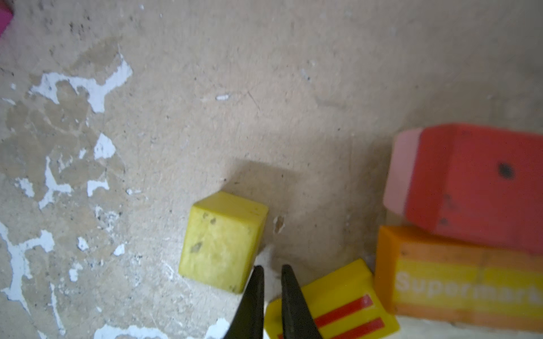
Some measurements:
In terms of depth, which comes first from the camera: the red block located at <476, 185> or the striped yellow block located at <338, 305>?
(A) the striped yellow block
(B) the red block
(B)
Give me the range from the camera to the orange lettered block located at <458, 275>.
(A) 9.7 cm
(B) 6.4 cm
(B)
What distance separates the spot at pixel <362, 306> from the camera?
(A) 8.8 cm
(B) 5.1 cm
(A)
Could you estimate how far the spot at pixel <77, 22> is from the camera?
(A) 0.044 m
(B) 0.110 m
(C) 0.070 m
(B)
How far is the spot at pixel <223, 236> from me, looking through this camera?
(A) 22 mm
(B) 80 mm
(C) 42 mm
(B)
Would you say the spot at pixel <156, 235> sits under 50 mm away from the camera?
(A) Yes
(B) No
(B)
